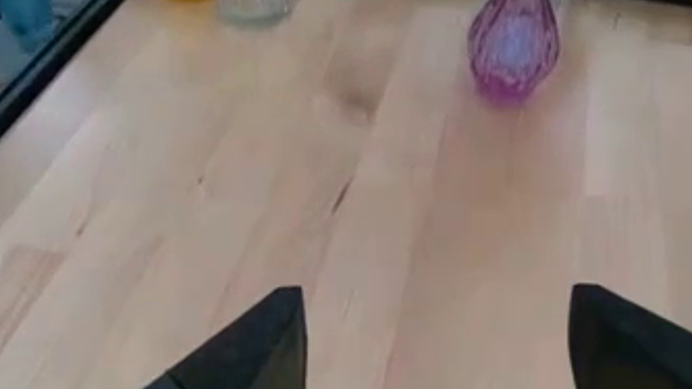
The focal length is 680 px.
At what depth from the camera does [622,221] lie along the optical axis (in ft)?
1.304

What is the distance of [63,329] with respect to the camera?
1.137 feet

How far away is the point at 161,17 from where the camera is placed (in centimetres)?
54.8

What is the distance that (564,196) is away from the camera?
1.354ft

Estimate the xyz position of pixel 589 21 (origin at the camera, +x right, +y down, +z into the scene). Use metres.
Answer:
(0.198, -0.140, 0.547)

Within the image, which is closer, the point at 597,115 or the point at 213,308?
the point at 213,308

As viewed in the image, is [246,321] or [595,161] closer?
[246,321]

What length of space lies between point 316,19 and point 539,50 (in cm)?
18.6

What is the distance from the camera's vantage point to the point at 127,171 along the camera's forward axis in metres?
0.426

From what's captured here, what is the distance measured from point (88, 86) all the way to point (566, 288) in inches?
13.81

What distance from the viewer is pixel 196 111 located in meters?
0.467

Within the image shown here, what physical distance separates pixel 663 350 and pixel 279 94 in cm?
41.8

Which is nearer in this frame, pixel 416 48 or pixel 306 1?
pixel 416 48

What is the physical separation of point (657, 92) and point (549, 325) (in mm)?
230

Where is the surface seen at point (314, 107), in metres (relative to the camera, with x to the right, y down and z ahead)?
(-0.021, -0.060, 0.471)

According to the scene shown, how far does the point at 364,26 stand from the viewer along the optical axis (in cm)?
54.0

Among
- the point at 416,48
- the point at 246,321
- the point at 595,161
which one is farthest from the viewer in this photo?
the point at 416,48

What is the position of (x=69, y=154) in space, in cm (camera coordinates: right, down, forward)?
(-17.6, -2.5, 43.7)

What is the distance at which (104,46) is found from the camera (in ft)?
1.708

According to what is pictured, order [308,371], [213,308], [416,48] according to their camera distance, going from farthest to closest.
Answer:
[416,48], [213,308], [308,371]

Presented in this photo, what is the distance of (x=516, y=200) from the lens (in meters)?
0.410

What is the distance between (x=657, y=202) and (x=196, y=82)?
32.0 centimetres

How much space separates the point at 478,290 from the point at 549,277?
0.041 meters
